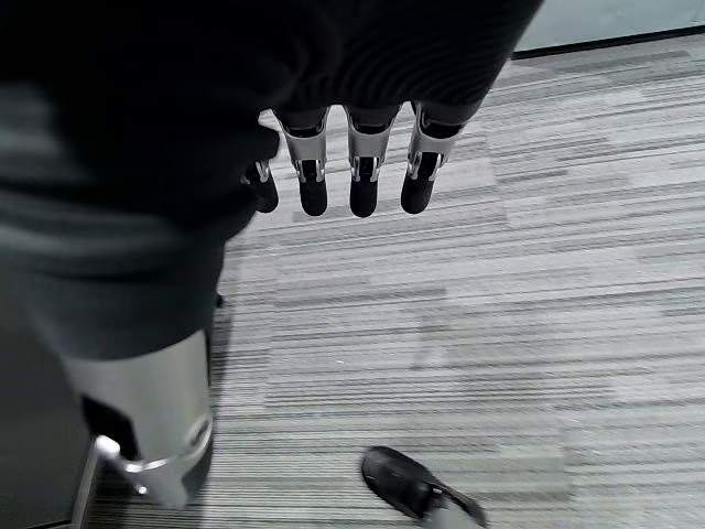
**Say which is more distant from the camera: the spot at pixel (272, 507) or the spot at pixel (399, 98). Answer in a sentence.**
From the camera's viewpoint, the farther of the spot at pixel (272, 507) and the spot at pixel (399, 98) is the spot at pixel (272, 507).

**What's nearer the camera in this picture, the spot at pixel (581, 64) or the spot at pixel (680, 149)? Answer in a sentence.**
In the depth comparison of the spot at pixel (581, 64) and the spot at pixel (680, 149), the closer one is the spot at pixel (680, 149).

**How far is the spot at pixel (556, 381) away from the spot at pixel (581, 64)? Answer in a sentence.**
The segment joining the spot at pixel (556, 381) and the spot at pixel (581, 64) has a length of 27.5in.

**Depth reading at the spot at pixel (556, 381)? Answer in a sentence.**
The range from the camera to the spot at pixel (556, 381) is 20.6in.

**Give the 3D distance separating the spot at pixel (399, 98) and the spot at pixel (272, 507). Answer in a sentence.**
A straight line from the spot at pixel (399, 98) to the spot at pixel (272, 507) would be 24.2in long.

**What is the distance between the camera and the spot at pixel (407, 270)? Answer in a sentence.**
From where the picture was taken, the spot at pixel (407, 270) is about 25.4in away.

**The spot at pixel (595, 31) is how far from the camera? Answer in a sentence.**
The spot at pixel (595, 31) has a depth from the camera of 29.0in.

